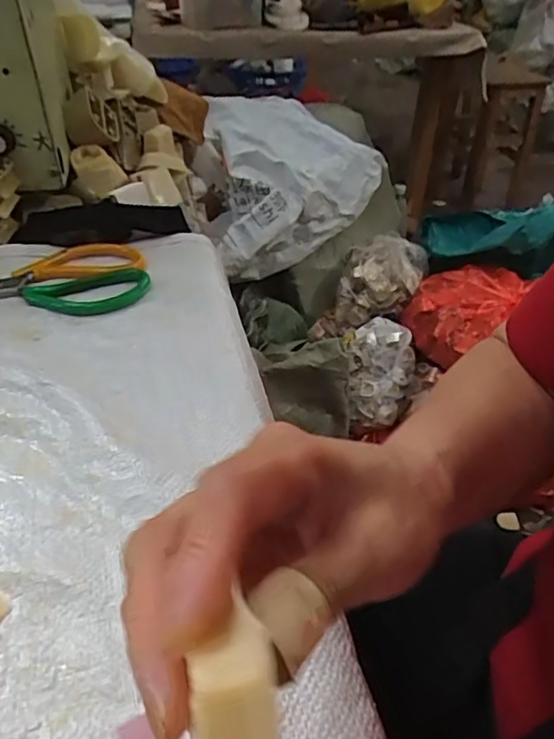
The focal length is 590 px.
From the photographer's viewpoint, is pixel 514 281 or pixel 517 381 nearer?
pixel 517 381

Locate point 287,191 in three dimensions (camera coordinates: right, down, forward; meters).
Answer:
(0.023, -0.390, 1.287)

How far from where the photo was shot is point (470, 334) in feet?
3.822

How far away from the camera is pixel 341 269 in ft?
4.609

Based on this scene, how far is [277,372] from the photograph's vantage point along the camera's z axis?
101.1cm

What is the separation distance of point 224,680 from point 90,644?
0.583ft

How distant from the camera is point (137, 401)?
15.39 inches

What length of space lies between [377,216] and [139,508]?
1.484 m

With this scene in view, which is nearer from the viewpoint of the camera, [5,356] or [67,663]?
[67,663]

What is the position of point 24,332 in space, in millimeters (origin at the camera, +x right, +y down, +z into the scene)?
(-193, -28, 448)

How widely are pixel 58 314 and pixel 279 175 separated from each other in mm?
932

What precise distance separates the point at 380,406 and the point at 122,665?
0.988 metres

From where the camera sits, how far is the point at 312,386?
1.047 m

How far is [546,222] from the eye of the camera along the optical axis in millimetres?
1327

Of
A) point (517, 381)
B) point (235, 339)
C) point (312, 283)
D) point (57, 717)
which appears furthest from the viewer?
point (312, 283)

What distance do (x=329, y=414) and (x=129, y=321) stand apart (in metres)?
0.674

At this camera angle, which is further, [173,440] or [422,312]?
[422,312]

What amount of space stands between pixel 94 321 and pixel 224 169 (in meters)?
1.024

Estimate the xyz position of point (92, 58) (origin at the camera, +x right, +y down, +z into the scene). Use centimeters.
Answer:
(-20.9, -35.2, 66.7)

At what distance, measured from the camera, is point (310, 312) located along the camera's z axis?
137.3cm

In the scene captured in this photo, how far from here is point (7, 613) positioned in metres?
0.281

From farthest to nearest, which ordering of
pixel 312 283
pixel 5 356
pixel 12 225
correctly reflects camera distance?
1. pixel 312 283
2. pixel 12 225
3. pixel 5 356

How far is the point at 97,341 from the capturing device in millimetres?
446
